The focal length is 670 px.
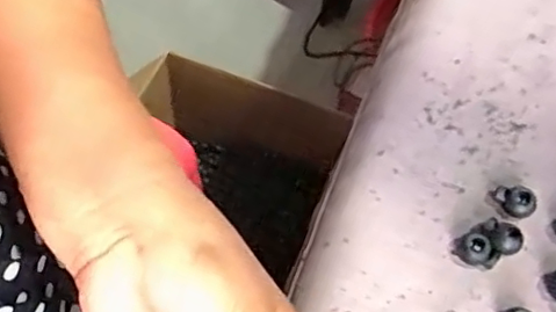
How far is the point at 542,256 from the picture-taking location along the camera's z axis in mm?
351

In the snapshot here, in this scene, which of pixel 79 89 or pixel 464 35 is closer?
pixel 79 89

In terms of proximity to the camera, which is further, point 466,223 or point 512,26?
point 512,26

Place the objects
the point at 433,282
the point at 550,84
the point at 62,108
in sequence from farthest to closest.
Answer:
1. the point at 550,84
2. the point at 433,282
3. the point at 62,108

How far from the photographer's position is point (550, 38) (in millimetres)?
425

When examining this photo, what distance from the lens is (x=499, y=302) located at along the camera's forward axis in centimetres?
33.6

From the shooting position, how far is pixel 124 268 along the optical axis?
24.5 centimetres

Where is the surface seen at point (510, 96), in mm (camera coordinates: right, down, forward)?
(129, -33, 401)

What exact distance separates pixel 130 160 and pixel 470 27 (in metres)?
0.248

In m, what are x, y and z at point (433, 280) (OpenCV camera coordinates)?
(0.075, 0.060, 0.340)

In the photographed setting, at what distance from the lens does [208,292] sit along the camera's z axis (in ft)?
0.778

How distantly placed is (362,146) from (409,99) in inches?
1.61

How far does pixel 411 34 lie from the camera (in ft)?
1.360

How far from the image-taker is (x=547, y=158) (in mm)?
383

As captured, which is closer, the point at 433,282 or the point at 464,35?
the point at 433,282

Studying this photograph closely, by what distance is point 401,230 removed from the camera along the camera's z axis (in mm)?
350

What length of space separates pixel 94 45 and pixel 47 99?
1.55 inches

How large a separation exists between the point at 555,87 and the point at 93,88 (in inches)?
10.57

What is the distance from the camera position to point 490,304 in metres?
0.335

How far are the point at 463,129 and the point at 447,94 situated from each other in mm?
24

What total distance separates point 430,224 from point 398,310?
0.162 ft

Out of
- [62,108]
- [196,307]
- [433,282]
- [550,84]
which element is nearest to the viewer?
[196,307]

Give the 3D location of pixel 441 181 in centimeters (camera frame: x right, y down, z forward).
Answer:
(8.4, 1.3, 36.7)
